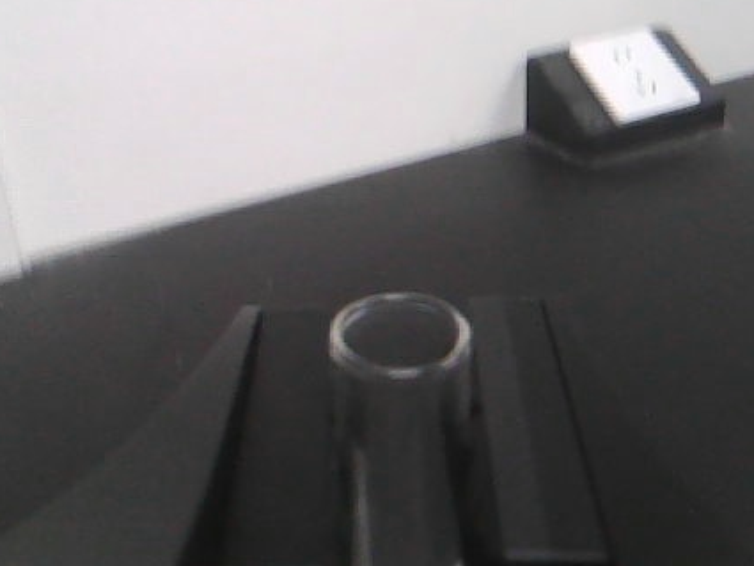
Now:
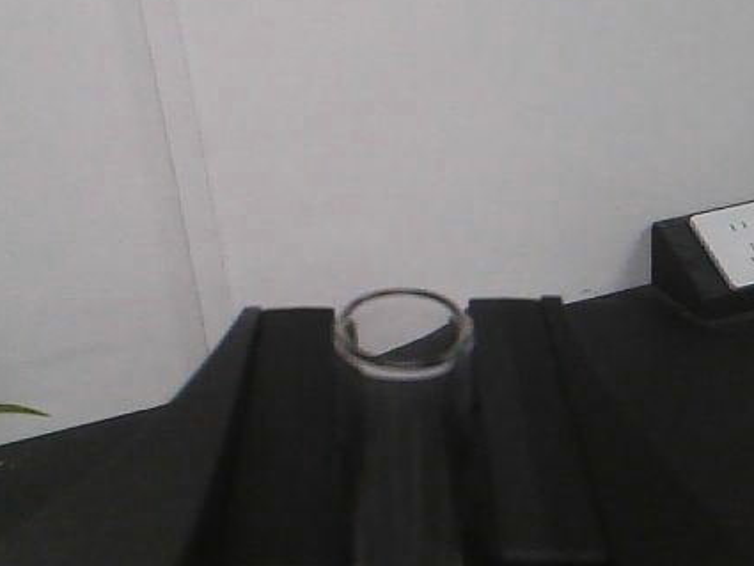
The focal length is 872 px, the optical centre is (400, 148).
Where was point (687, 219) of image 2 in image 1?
[566, 50]
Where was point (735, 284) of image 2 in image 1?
[621, 121]
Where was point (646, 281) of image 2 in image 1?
[519, 128]
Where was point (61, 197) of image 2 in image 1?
out of view
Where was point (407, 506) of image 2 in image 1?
moved
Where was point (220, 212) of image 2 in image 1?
out of view
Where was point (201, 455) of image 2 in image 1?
on the gripper
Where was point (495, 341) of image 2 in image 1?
on the gripper
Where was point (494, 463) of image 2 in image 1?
on the gripper
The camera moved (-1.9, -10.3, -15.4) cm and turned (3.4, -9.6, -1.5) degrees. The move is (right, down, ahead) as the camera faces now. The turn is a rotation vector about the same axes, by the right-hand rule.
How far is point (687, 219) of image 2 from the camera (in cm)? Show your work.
Same point in image 1: (566, 50)
Lens distortion: small
Without the rotation = (566, 50) rotated by (-3.4, 9.6, 1.5) degrees = (725, 105)
Disparity in y = 105 - 219 = -114 px
Pixels from centre = 105 - 148 = -43 px
Depth = (focal length * move down - pixels from centre * move ahead) / disparity = (872 * (-10.3) - (-43) * (-15.4)) / (-114) = (-8981.6 - 662.2) / (-114) = -9643.8 / (-114) = 84.6 cm
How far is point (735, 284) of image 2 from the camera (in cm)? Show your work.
Same point in image 1: (621, 121)
Lens distortion: small
Without the rotation = (621, 121) rotated by (-3.4, 9.6, 1.5) degrees = (785, 181)
Disparity in y = 181 - 284 = -103 px
Pixels from centre = 181 - 148 = 33 px
Depth = (focal length * move down - pixels from centre * move ahead) / disparity = (872 * (-10.3) - 33 * (-15.4)) / (-103) = (-8981.6 - (-508.2)) / (-103) = -8473.4 / (-103) = 82.3 cm
